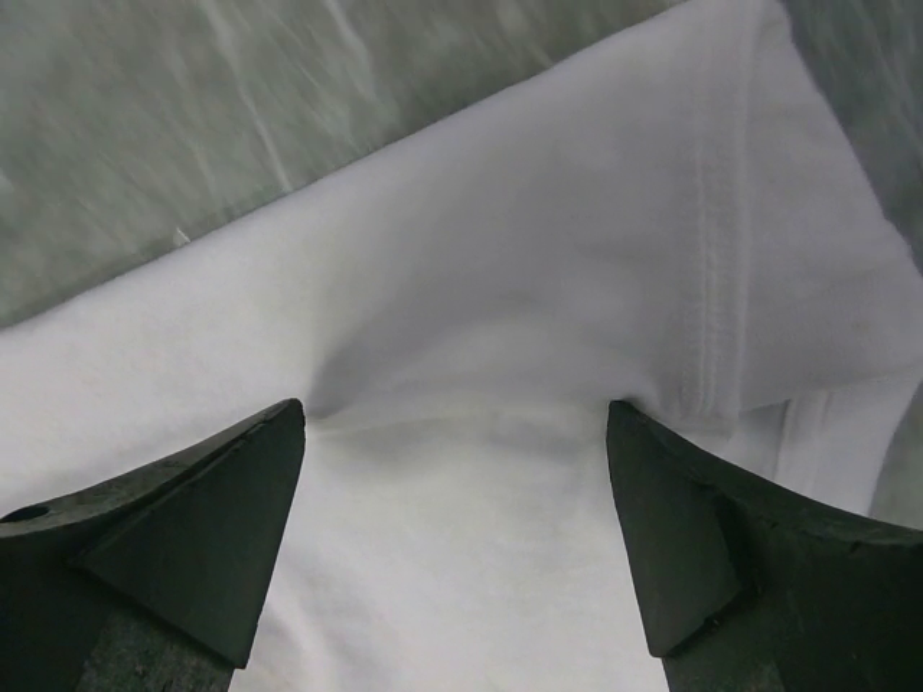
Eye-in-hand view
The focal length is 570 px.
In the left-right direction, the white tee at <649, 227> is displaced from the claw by 1.7 inches to the right.
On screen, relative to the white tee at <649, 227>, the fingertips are lower.
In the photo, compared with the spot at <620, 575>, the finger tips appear higher.
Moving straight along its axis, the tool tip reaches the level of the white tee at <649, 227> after 0.8 inches.
